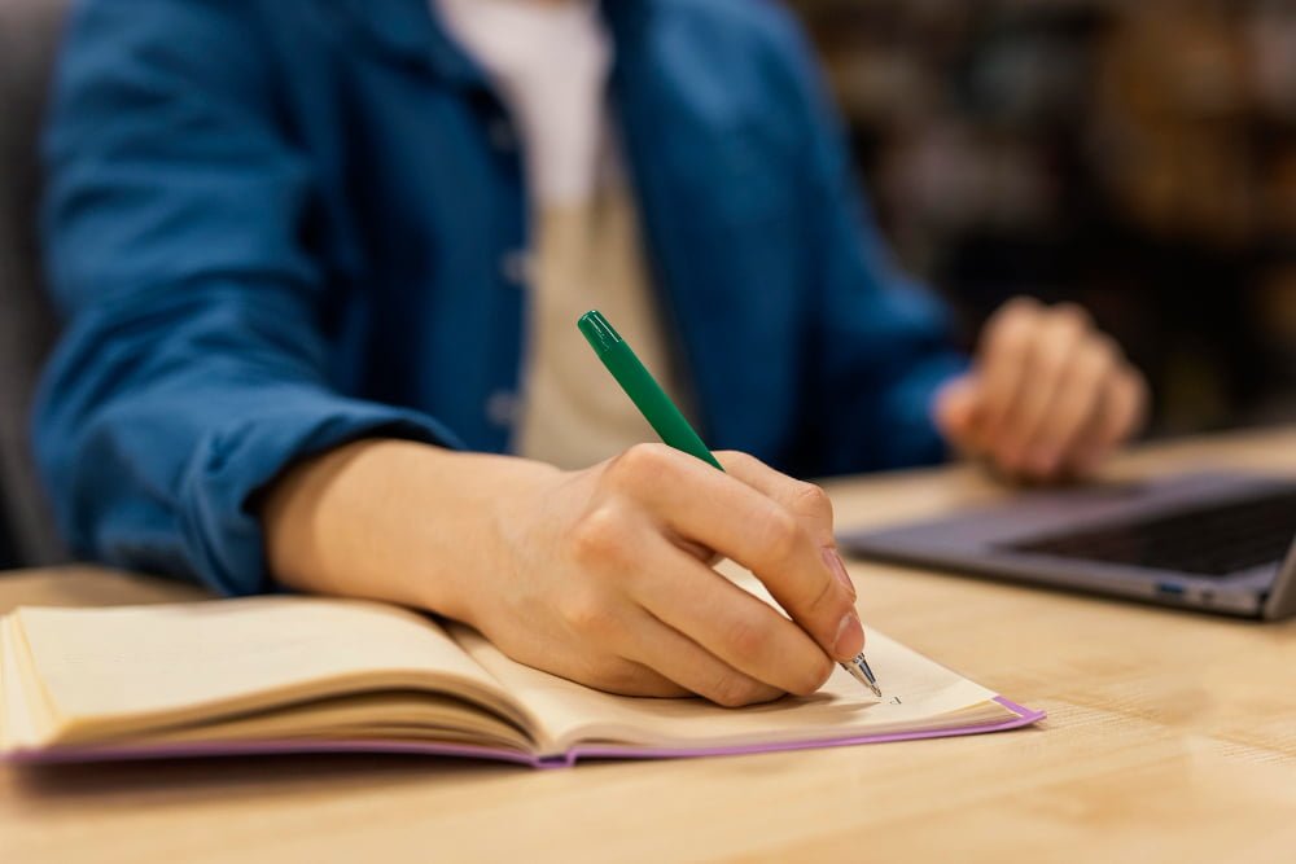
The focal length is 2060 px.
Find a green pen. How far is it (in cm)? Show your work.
Location: (670, 422)
Opposite edges: (585, 314), (880, 694)
Span in pixels = √((880 − 585)² + (694 − 314)²) = 481 px
Physical span ≈ 13.0 cm
Distance from the camera = focal length × physical span / span in pixels = 2060 × 13.0 / 481 = 55.7 cm
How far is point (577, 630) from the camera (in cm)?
53.8
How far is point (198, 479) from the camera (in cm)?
65.6
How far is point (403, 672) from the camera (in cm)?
50.4
